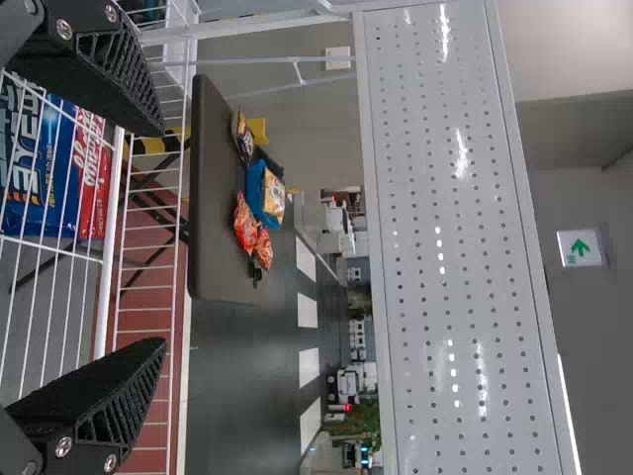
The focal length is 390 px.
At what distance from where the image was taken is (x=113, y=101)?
129mm

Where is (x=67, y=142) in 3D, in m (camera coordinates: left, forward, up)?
(0.315, 0.480, 0.116)

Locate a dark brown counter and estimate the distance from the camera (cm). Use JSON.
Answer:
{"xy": [213, 198], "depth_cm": 132.7}

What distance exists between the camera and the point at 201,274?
121.2cm

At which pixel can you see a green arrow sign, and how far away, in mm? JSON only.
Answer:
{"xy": [581, 248], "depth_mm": 2243}

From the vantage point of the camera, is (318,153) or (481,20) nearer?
(481,20)

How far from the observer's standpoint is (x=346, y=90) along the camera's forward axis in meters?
1.792

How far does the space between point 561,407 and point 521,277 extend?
13.4 centimetres

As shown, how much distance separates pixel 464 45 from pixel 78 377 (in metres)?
0.541

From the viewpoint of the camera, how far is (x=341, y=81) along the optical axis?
1794mm

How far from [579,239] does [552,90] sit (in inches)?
41.61

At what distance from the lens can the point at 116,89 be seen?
12.3 centimetres

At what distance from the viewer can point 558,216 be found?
236.3cm

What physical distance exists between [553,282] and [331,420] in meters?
5.904

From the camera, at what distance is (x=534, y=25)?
169.2cm

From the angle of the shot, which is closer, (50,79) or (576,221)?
(50,79)

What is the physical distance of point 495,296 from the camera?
0.423 m

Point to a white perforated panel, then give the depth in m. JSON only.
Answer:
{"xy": [455, 238], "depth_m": 0.444}

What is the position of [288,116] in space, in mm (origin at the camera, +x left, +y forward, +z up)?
(154, 1837, 562)

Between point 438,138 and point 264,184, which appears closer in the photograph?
point 438,138
